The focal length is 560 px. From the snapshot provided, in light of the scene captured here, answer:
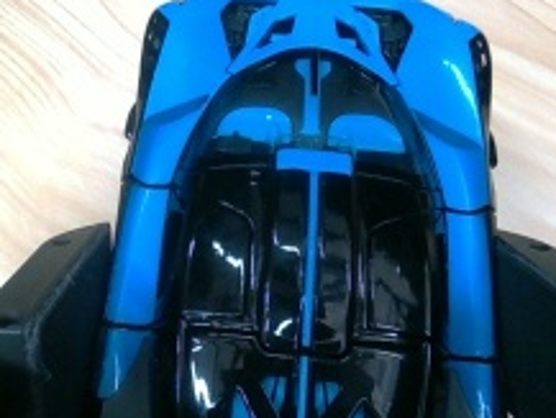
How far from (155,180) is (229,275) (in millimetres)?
18

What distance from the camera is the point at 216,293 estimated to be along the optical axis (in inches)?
2.86

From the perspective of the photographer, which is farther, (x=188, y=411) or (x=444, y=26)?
(x=444, y=26)

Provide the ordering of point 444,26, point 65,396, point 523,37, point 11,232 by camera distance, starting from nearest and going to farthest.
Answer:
point 65,396 < point 444,26 < point 11,232 < point 523,37

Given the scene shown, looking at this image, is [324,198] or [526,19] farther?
[526,19]

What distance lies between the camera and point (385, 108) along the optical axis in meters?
0.09

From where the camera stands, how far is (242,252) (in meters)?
0.07

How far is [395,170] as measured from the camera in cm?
8.2

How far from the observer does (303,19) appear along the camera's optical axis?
8.9 centimetres

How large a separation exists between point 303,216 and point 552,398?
1.57 inches

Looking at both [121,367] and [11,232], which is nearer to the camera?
[121,367]

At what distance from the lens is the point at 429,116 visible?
86 mm

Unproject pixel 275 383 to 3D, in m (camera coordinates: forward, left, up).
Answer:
(0.068, 0.000, -0.022)

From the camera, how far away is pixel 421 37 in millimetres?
91

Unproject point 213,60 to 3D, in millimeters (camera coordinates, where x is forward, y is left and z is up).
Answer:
(86, 10, 23)

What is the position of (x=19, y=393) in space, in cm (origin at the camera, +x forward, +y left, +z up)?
(6.0, 2.9, -2.1)

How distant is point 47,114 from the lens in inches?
6.78

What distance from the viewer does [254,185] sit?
78 mm

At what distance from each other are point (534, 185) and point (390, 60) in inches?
3.78

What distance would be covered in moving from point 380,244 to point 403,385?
19 mm

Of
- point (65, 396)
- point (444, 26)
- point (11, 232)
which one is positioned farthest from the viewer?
point (11, 232)

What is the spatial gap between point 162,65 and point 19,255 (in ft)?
0.31
